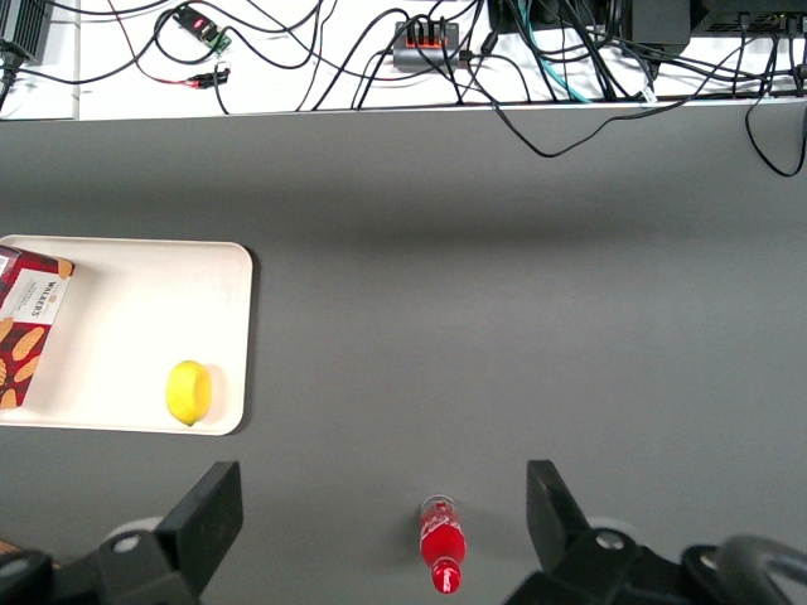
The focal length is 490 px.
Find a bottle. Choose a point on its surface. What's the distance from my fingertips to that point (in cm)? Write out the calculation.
Where the fingertips would meet: at (378, 470), depth ≈ 15.5 cm
Bottle: at (441, 536), depth ≈ 52.4 cm
Ahead = object depth - fingertip depth = 52.4 - 15.5 = 36.9 cm
Right of the fingertips ≈ 4.5 cm
Down from the fingertips ≈ 20.0 cm
Distance = √(ahead² + right² + down²) = √(36.9² + 4.5² + 20.0²) = 42.2 cm
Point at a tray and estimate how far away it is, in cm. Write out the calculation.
Pixel: (149, 305)
Edges: (120, 428), (126, 239)
Apparent size = √((126 - 120)² + (428 - 239)²) = 189 px
Actual size ≈ 26.3 cm
Depth = focal length × actual size / apparent size = 490 × 26.3 / 189 = 68.2 cm
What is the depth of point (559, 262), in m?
0.683
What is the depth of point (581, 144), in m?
0.698
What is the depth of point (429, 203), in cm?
69.0
